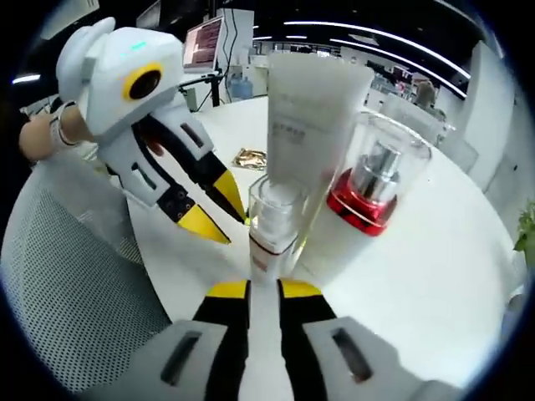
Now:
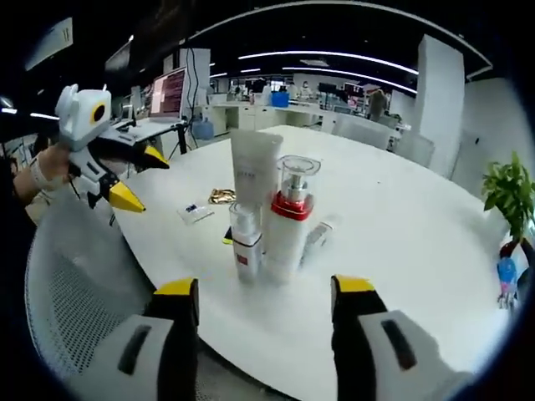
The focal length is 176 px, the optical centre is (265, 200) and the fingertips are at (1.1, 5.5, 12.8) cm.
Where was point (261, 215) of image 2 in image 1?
[304, 207]
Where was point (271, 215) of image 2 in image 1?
[322, 209]
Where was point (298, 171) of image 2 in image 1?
[395, 144]
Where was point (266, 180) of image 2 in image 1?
[326, 144]
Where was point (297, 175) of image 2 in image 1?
[391, 151]
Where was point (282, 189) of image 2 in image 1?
[354, 167]
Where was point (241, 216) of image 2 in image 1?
[270, 207]
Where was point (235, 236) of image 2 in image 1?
[255, 236]
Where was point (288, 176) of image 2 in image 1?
[375, 148]
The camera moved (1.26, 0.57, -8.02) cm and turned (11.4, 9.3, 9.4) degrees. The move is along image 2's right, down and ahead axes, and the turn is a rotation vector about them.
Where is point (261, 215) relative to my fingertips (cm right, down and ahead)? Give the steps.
Same point in image 1: (304, 207)
Lens distortion: small
Corrected for the turn = (304, 207) rotated by (-11.4, -9.3, -9.4) degrees = (279, 238)
Shift in y = 238 - 215 = 23 px
Pixels from centre = 238 - 200 = 38 px
Depth = (focal length · move down - pixels from centre · move ahead) / shift = (176 · 0.57 - 38 · (-8.02)) / 23 = (100.32 - (-304.76)) / 23 = 405.08 / 23 = 17.6 cm
Right of the camera = (x - centre x) · depth / focal length = (261 - 265) · 17.6 / 176 = -0.4 cm
Down from the camera = (y - centre y) · depth / focal length = (215 - 200) · 17.6 / 176 = 1.5 cm
From the fingertips = (right, down, depth) - fingertips = (-0.4, 1.5, 17.6) - (1.1, 5.5, 12.8) = (-1.5, -4.0, 4.8) cm
Between the fingers? no
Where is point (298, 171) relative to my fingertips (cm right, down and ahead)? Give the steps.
Same point in image 1: (395, 144)
Lens distortion: too large to triangulate
Depth ≈ 14.9 cm
Right of the camera = (x - centre x) · depth / focal length = (298 - 265) · 14.9 / 176 = 2.8 cm
Down from the camera = (y - centre y) · depth / focal length = (171 - 200) · 14.9 / 176 = -2.5 cm
From the fingertips = (right, down, depth) - fingertips = (2.8, -2.5, 14.9) - (1.1, 5.5, 12.8) = (1.7, -8.0, 2.1) cm
Between the fingers? no
